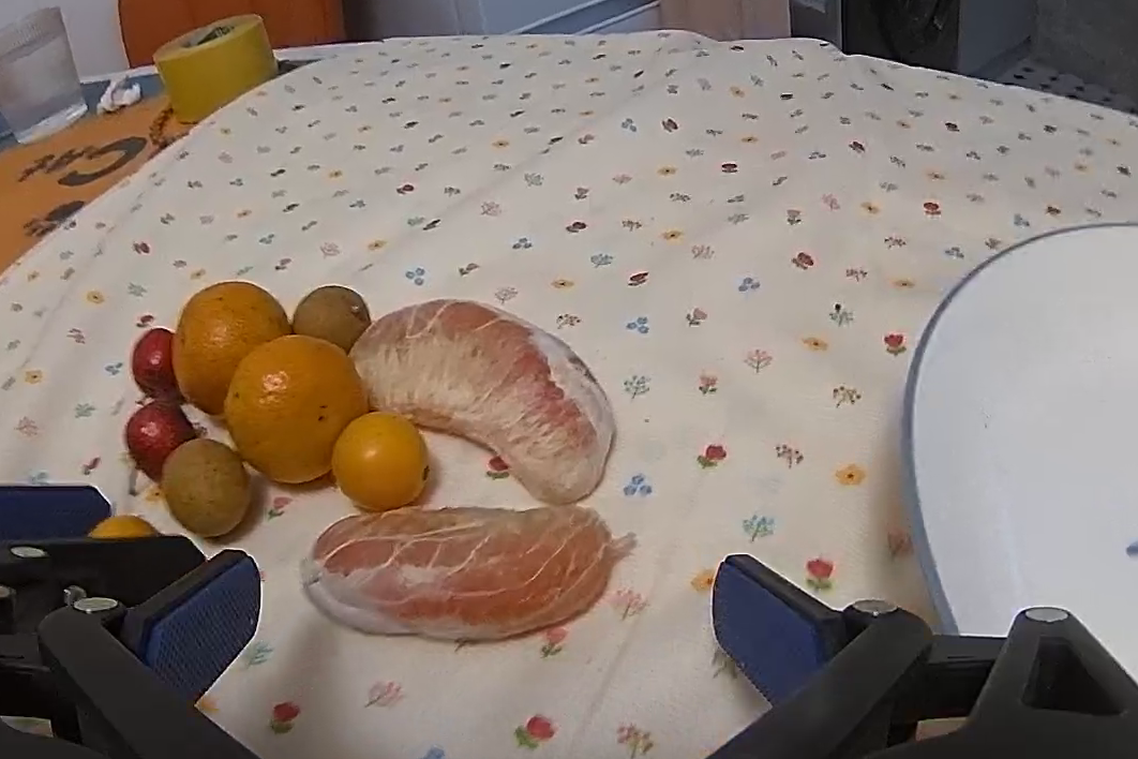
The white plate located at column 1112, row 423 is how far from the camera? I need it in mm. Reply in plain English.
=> Measured from the camera, the white plate located at column 1112, row 423 is 166 millimeters away.
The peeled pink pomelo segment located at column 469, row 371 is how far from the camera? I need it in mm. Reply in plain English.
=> Measured from the camera, the peeled pink pomelo segment located at column 469, row 371 is 221 millimeters away.
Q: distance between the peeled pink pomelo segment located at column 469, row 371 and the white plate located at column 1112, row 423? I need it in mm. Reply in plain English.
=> The peeled pink pomelo segment located at column 469, row 371 and the white plate located at column 1112, row 423 sit about 182 millimeters from each other.
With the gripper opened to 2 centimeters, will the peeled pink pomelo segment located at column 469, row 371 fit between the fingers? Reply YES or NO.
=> NO.
